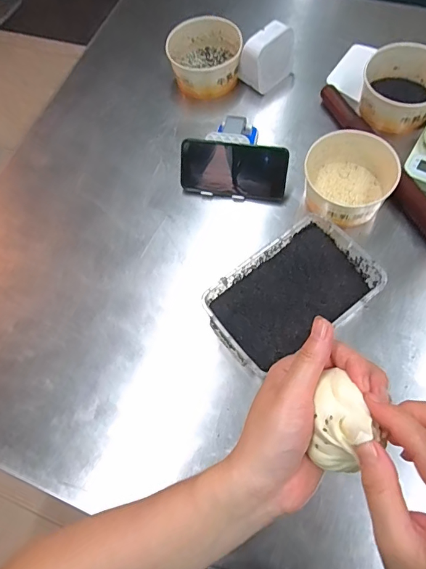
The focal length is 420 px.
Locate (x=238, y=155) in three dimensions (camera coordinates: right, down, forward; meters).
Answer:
(0.039, -0.196, 0.636)

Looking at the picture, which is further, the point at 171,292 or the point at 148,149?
the point at 148,149

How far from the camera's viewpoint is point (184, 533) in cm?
27.4

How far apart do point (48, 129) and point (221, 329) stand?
1.668 ft

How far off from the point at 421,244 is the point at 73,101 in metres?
0.66

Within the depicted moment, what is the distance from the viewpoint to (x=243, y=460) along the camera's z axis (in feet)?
0.87

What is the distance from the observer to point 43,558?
0.984 ft

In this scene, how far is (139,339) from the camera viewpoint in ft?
1.94

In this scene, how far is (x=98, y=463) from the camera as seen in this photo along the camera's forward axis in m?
0.53

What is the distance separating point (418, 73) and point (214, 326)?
0.58 metres

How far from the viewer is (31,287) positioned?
0.64 meters

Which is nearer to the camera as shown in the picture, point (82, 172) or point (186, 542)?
point (186, 542)

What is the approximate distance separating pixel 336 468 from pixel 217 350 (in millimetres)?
336

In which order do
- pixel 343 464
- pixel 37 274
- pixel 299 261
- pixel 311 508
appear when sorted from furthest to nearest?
pixel 37 274, pixel 299 261, pixel 311 508, pixel 343 464

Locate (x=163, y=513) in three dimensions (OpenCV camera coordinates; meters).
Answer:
(-0.033, 0.156, 0.285)

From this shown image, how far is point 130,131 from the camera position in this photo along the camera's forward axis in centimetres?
74.5

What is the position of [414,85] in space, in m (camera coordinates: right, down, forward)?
(0.356, -0.351, 0.738)

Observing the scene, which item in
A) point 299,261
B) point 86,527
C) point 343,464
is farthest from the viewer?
point 299,261

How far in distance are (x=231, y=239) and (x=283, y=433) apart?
428mm

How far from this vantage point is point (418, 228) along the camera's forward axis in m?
0.61

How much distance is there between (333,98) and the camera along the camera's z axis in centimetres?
69.4

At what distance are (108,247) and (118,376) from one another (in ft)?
0.67
